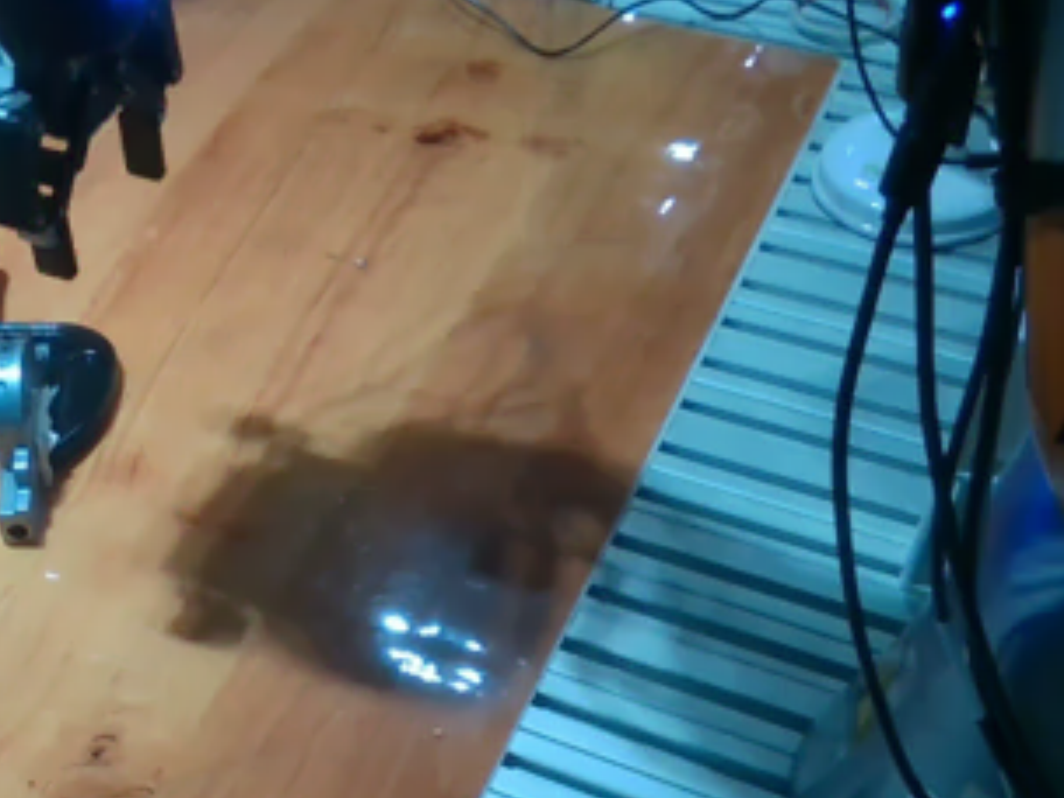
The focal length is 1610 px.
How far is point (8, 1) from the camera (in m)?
0.71
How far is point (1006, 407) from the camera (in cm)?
54.9
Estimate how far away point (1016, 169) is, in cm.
52.0
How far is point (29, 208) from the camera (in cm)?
75.0
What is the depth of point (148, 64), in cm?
83.7
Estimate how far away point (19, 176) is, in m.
0.74
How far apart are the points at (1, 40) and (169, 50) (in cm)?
11.4
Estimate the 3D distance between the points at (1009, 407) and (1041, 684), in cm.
16.9
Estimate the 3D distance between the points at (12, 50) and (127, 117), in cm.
11.4
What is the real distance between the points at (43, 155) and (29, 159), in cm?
3.1
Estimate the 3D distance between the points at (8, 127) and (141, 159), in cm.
14.2
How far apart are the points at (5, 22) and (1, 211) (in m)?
0.09
